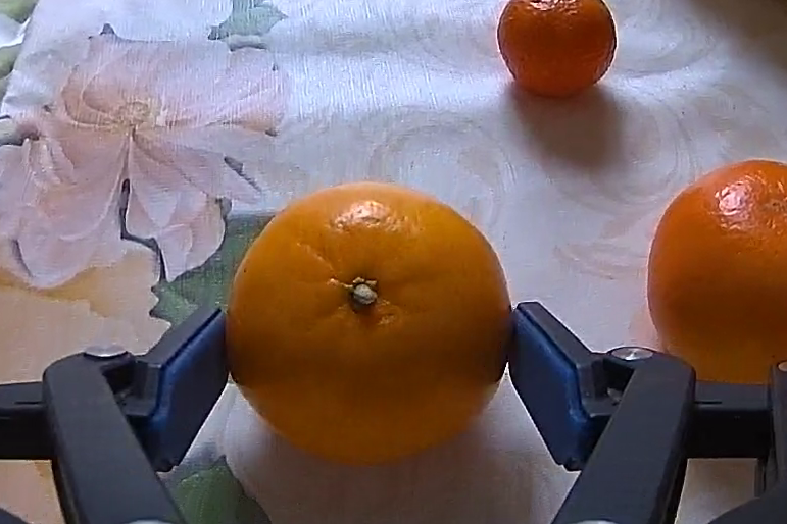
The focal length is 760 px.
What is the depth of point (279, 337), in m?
0.13
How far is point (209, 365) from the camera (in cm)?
12.7
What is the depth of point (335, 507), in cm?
15.1
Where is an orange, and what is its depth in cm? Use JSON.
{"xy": [371, 319], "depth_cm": 12.5}
